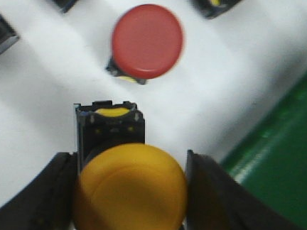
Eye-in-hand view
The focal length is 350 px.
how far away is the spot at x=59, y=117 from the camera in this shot Approx. 245 millimetres
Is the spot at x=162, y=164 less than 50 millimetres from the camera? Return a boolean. False
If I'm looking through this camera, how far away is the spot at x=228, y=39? Approx. 262 millimetres
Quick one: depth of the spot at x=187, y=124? Approx. 263 millimetres
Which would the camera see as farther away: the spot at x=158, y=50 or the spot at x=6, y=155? The spot at x=6, y=155
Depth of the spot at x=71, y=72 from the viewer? Approx. 243 millimetres
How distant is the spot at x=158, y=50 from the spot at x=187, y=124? Approx. 97 millimetres
